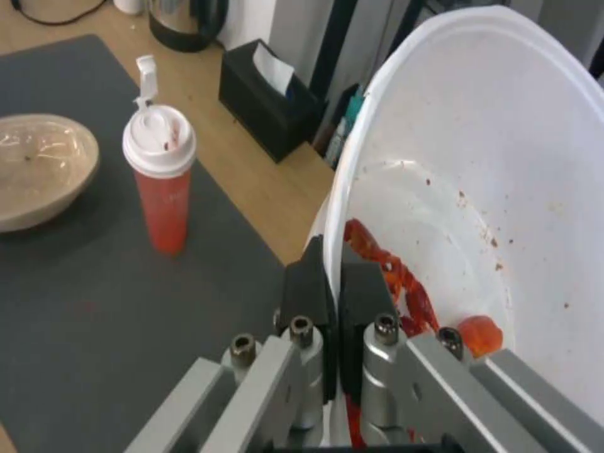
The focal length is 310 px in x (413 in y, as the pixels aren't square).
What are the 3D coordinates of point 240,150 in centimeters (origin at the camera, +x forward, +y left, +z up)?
(69.5, 14.4, 13.2)

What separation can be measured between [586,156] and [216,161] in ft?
1.97

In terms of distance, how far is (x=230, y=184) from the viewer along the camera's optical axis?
2.111 ft

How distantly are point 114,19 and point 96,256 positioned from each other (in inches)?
20.34

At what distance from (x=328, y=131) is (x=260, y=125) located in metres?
0.49

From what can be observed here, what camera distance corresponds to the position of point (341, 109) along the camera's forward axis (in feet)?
3.92

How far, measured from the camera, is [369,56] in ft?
4.00

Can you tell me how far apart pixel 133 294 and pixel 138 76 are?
0.42 meters

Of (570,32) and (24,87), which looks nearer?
(24,87)

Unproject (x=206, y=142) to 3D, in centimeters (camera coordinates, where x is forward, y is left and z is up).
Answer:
(67.2, 21.3, 14.0)

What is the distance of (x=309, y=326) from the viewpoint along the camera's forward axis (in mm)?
88

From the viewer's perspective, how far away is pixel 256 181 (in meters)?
0.67

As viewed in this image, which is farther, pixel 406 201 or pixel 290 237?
pixel 290 237

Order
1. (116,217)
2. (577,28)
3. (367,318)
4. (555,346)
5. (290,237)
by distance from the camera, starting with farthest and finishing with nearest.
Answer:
(577,28)
(290,237)
(116,217)
(555,346)
(367,318)

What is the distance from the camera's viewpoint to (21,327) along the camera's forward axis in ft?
1.36

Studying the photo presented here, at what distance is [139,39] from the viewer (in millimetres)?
749

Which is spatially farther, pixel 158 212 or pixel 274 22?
pixel 274 22

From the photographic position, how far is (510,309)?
21.1 centimetres

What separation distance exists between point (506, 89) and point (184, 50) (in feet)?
2.59

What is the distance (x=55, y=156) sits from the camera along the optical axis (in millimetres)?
507

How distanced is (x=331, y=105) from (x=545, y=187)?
1.00m

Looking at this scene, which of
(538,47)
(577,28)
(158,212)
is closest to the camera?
(538,47)

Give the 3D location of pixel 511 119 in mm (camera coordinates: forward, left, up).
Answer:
(184, -127, 49)
